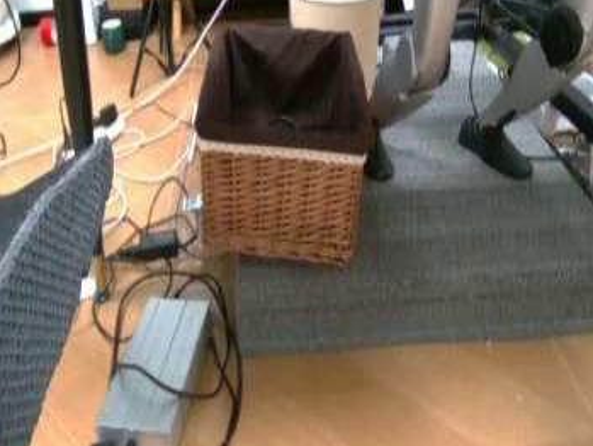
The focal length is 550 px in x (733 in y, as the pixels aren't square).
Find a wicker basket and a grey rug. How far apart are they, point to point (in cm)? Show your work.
Wicker basket: pixel (279, 201), depth: about 101.6 cm
Grey rug: pixel (471, 252), depth: about 107.7 cm
Offset in the image plane: about 38.6 cm
Depth offset = 107.7 - 101.6 = 6.1 cm
Straight-line distance = sqrt(offset in the image plane^2 + depth offset^2) = sqrt(38.6^2 + 6.1^2) = 39.1 cm
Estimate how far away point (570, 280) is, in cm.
103.1
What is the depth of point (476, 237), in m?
1.112
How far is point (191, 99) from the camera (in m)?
1.944
